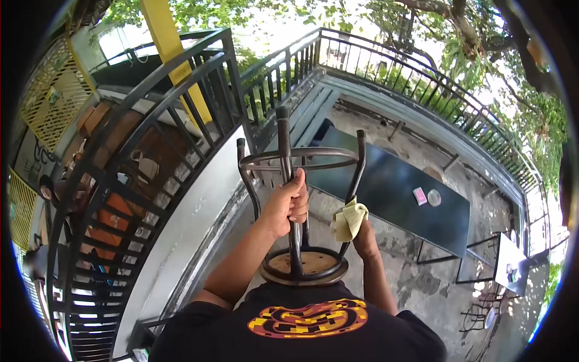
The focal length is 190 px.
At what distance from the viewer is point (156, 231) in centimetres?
66.7

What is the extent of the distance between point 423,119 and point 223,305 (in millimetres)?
2385

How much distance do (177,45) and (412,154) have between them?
2.358 meters

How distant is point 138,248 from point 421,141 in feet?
9.508

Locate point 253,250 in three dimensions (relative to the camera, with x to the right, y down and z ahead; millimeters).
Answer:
(-73, 132, 351)

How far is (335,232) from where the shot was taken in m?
0.477

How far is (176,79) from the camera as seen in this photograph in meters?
0.599

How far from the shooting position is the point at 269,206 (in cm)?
33.8

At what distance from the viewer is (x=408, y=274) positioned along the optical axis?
1311 millimetres

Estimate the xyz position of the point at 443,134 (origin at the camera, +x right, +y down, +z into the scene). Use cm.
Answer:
(180.9, -59.6, 158.4)

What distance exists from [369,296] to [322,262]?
0.177 m

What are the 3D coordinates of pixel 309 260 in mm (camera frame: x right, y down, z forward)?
(59, 230, 531)

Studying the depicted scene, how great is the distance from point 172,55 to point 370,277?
95.0 cm

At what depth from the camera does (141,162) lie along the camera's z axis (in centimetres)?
113.2

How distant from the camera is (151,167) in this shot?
3.410ft

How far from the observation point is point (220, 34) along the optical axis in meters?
0.502

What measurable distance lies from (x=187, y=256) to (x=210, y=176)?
1.993ft

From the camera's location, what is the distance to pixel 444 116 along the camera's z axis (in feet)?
4.954
